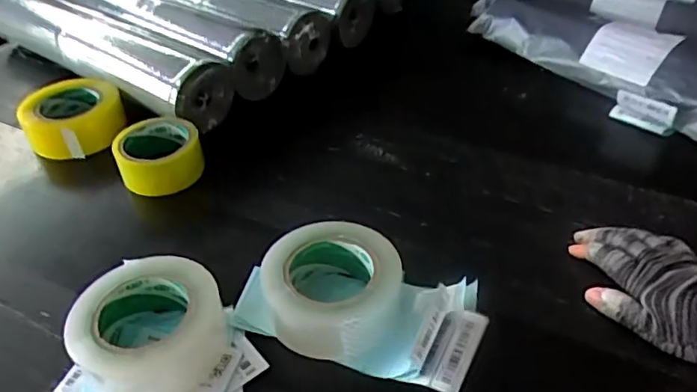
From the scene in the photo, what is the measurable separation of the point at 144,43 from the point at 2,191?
285 mm

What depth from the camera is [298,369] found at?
1.602 ft

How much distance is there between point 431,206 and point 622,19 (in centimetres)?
46.7

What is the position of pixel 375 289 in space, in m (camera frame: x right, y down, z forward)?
(0.024, 0.082, 0.496)

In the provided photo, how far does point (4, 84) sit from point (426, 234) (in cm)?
74.2

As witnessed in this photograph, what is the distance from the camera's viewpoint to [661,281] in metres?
0.49

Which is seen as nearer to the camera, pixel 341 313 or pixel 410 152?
pixel 341 313

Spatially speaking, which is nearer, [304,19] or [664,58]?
[664,58]

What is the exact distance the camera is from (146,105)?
2.579 feet

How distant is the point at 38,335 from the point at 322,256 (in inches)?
10.75

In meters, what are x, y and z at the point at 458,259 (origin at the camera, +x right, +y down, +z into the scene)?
(0.115, 0.066, 0.594)

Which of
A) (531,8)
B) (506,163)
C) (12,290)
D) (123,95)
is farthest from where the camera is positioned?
(531,8)

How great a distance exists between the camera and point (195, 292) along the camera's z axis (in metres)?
0.50

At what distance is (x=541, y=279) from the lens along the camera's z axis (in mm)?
562

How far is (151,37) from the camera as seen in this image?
0.84 meters

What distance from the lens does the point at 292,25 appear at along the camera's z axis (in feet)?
2.81

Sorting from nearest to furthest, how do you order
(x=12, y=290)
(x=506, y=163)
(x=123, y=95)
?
(x=12, y=290)
(x=506, y=163)
(x=123, y=95)

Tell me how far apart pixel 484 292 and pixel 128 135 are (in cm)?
45.4

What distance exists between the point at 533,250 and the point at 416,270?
4.97 inches

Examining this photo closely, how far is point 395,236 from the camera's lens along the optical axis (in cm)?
61.5

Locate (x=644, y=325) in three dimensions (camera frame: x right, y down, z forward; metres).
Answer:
(0.252, 0.110, 0.487)

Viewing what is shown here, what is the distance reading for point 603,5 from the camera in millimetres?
889

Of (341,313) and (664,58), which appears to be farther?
(664,58)
